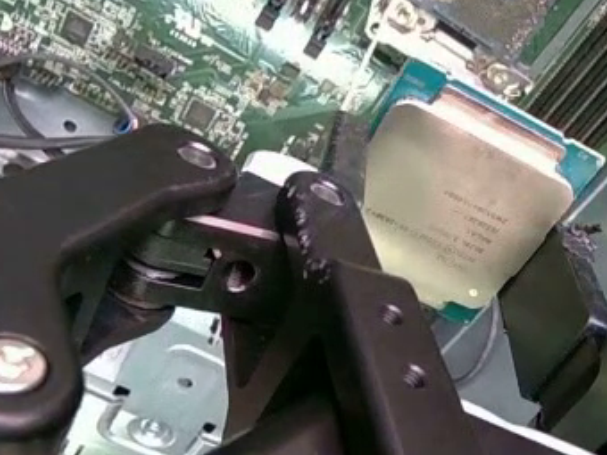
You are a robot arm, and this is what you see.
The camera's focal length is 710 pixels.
more distant of pixel (33, 320) / the cpu at (468, 215) = cpu at (468, 215)
distance the cpu at (468, 215) to pixel (311, 27) (centimeters) = 16.7
estimated 3D distance, pixel (33, 320) to pixel (588, 72) (centimeters) = 26.5
depth reading for pixel (384, 434) (centimeters) = 6.7
measured depth of pixel (588, 72) (centimeters) = 28.0
range to pixel (311, 27) (centimeters) = 28.8
